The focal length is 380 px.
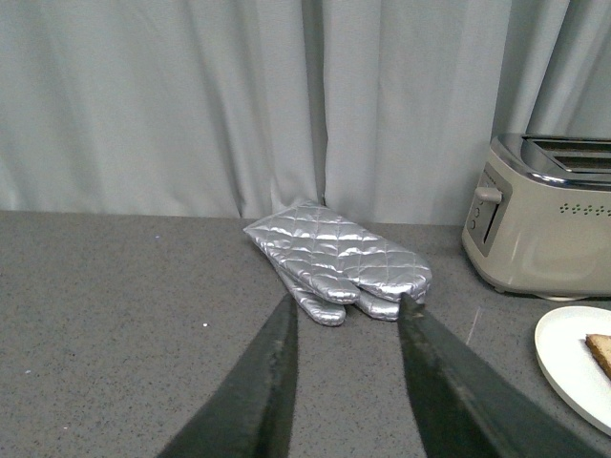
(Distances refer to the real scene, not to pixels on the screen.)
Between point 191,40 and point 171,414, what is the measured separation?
1.588 ft

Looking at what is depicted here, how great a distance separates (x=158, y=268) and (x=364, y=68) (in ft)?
1.371

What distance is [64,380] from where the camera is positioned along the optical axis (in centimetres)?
40.1

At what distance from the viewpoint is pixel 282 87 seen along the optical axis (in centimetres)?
55.9

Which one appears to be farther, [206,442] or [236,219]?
[236,219]

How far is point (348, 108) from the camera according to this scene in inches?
22.33

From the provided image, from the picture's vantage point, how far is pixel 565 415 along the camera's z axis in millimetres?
385

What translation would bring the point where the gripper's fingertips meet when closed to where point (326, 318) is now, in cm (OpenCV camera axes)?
(1.7, 8.5, 37.1)

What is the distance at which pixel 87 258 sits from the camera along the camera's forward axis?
581 mm

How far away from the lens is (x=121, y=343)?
445 millimetres

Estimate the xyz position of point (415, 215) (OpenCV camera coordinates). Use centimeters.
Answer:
(20.0, -3.5, 69.0)

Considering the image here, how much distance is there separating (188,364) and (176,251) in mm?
229

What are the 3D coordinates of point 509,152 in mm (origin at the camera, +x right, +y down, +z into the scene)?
(267, -108, 495)

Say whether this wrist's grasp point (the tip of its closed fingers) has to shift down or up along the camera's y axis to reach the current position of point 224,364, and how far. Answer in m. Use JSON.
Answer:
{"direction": "down", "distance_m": 0.127}

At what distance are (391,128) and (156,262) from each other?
42.3 cm

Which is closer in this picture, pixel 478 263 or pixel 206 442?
pixel 206 442

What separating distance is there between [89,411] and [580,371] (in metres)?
0.523

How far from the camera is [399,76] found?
1.850ft

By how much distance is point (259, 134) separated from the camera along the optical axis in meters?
0.627

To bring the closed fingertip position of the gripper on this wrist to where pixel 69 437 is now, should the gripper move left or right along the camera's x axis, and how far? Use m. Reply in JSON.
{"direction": "left", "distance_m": 0.229}

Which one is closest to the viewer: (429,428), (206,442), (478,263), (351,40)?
(206,442)

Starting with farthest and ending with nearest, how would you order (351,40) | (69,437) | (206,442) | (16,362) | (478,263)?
1. (478,263)
2. (351,40)
3. (16,362)
4. (69,437)
5. (206,442)

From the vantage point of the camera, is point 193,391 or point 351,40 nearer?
point 193,391

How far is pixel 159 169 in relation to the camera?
65.5 centimetres

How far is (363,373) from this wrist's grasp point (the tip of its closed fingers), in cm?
35.1

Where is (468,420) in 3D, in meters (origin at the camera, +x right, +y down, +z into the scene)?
(0.028, 0.032, 0.065)

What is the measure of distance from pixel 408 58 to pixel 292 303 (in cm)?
55.1
